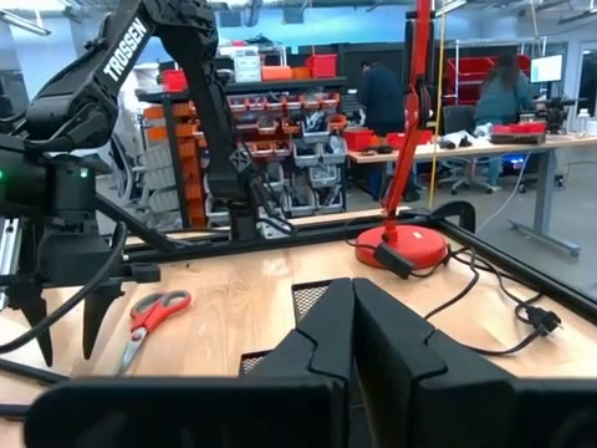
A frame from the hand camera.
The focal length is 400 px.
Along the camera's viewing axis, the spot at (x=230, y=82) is 2.3 metres out.
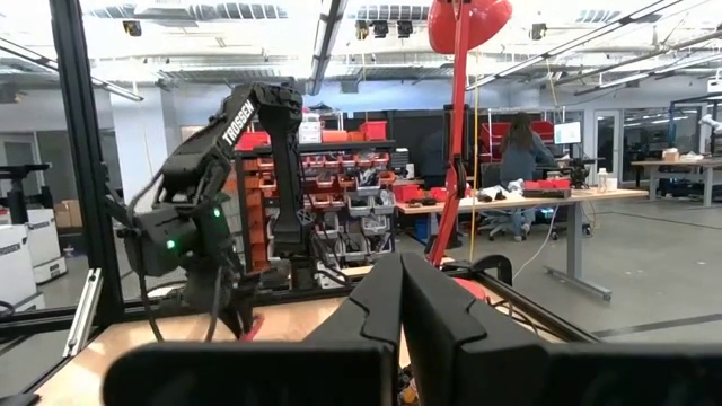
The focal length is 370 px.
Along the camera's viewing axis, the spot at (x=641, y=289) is 2.9 metres out.
